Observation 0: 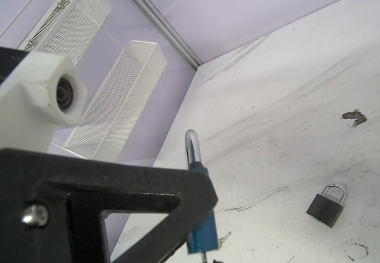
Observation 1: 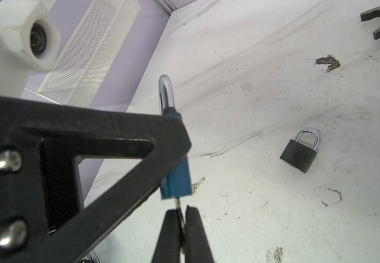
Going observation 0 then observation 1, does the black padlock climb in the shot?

yes

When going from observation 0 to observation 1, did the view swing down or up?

down

